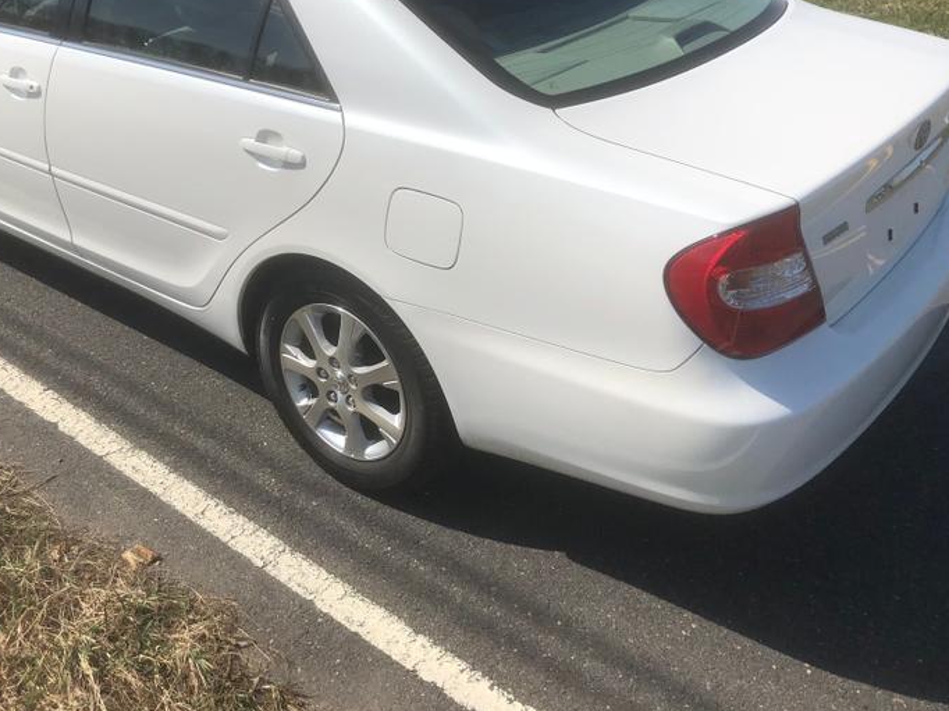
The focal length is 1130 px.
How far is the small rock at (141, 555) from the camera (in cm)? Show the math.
Edge pixels: (122, 557), (159, 554)
Real size: about 9.9 cm
Apparent size = sqrt((159 - 122)^2 + (557 - 554)^2) = 37 px
Distance from the camera = focal length * real size / apparent size = 1130 * 9.9 / 37 = 302.4 cm
